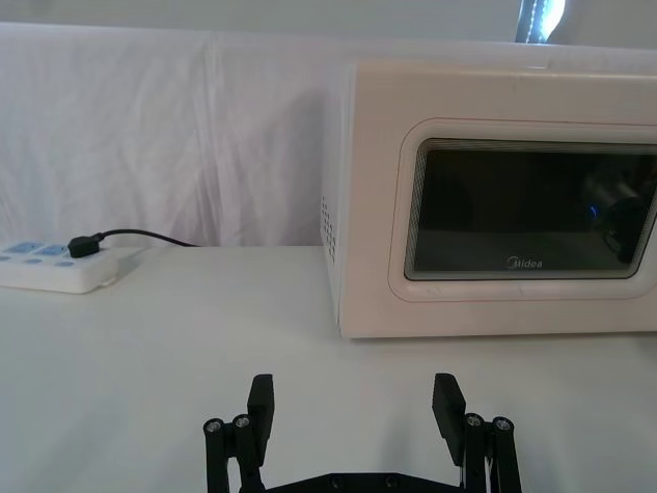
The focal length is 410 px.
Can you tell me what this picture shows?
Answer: A pale Midea microwave and a power strip with a black plug sit on a white table in front of a white cloth, with two black gripper fingers at the bottom.
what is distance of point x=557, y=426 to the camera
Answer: 30.5cm
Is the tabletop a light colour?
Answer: Yes, the tabletop is white.
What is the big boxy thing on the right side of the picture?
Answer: It is a microwave oven.
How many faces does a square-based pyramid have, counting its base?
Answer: Five faces
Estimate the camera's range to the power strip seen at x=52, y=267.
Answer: 47.8cm
